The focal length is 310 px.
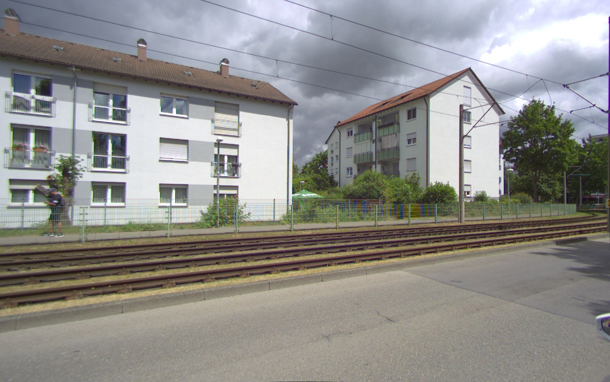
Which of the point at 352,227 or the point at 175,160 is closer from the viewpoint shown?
the point at 352,227

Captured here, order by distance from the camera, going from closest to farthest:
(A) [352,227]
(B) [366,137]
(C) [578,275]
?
1. (C) [578,275]
2. (A) [352,227]
3. (B) [366,137]

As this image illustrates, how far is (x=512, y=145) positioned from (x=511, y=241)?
149ft

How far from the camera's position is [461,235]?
12.7 metres

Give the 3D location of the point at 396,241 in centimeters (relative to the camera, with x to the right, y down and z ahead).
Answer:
(310, 160, 1084)

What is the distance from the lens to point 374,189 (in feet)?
69.3

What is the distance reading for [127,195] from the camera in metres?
18.7

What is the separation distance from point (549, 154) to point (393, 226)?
40.9 meters

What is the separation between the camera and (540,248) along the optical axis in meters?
8.90

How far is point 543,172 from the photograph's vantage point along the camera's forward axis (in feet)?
166

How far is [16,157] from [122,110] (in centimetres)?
565

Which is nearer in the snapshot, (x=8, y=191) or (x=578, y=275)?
(x=578, y=275)

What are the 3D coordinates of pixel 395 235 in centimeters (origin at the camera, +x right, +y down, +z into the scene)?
(357, 165, 1266)

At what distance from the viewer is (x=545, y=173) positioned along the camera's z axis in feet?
163

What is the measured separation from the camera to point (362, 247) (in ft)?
31.5

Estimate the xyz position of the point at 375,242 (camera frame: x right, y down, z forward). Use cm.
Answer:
(227, 157, 1041)

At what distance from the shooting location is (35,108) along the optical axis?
1677 centimetres

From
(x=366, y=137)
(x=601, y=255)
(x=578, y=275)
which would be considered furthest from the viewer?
(x=366, y=137)

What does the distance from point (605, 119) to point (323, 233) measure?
13961 millimetres

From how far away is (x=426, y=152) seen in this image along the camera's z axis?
33005 millimetres

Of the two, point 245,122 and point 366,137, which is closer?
point 245,122

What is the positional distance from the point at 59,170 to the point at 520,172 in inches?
2309

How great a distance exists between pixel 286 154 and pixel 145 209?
10.2 meters
